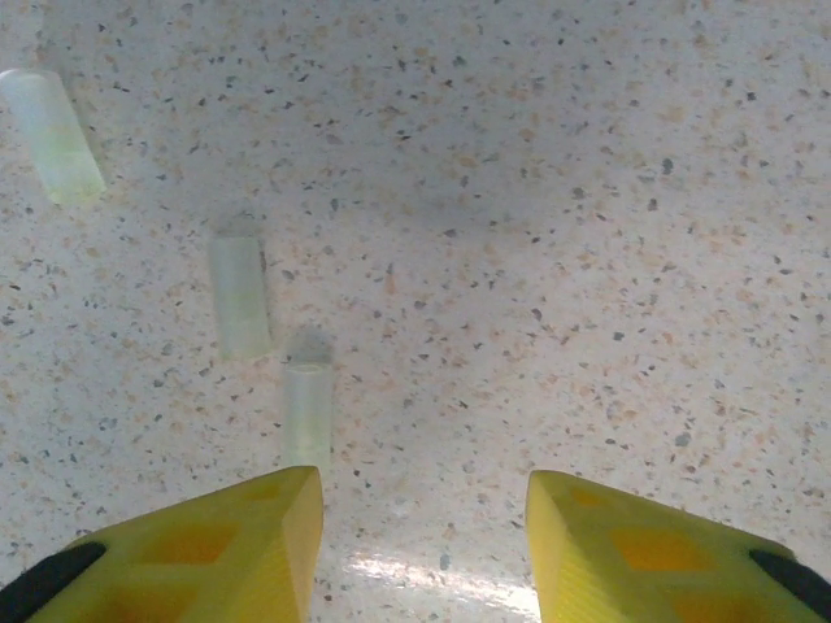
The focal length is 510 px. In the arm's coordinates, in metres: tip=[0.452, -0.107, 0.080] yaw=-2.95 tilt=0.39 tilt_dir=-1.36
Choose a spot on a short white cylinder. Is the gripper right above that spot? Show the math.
Short white cylinder: at (35, 96)
Going straight down, the gripper lands at: (425, 401)
Offset right in the image: about -0.119 m
Offset up in the image: about 0.094 m
Image right, in the arm's axes = (cos(yaw), sin(yaw)) = (cos(-2.95), sin(-2.95)) = (-0.982, -0.190)
Image up, in the arm's axes = (-sin(yaw), cos(yaw)) = (0.190, -0.982)
Move = offset right * image right + offset up * image up = -0.119 * (-0.982, -0.190) + 0.094 * (0.190, -0.982) = (0.135, -0.070) m
New position = tip + move = (0.452, -0.107) + (0.135, -0.070) = (0.587, -0.177) m
Length of the move = sqrt(0.135^2 + (-0.070)^2) = 0.152 m
Lined up (within 0.02 m)? 0.152 >= 0.02, so no
